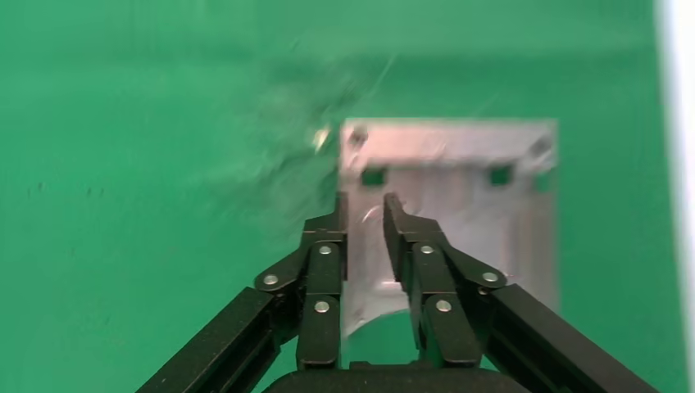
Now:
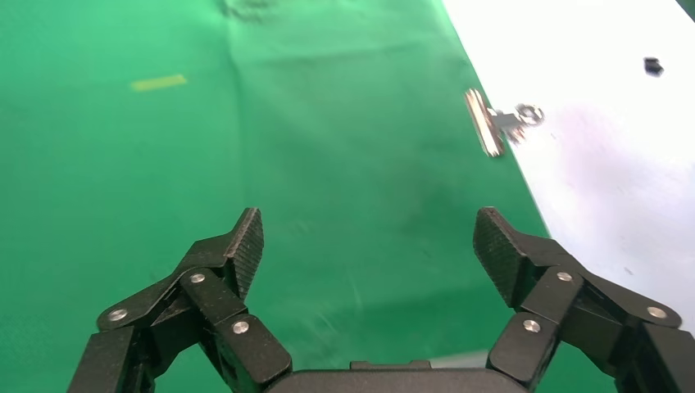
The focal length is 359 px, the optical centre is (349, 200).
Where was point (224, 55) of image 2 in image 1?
out of view
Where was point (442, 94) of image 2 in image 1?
out of view
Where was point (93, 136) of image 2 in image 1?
out of view
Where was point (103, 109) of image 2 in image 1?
out of view
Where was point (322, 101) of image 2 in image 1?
out of view
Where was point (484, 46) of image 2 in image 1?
out of view
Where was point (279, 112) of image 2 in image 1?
out of view
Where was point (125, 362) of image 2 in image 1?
on the gripper
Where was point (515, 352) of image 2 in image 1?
on the gripper
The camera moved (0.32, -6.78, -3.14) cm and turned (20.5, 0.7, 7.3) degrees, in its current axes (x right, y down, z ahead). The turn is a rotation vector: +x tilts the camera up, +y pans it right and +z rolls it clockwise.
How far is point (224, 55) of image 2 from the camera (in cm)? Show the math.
Same point in image 1: out of view, so can't triangulate
Estimated depth ≈ 35.5 cm
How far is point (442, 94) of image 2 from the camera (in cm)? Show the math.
Same point in image 1: out of view, so can't triangulate
Estimated depth ≈ 33.5 cm
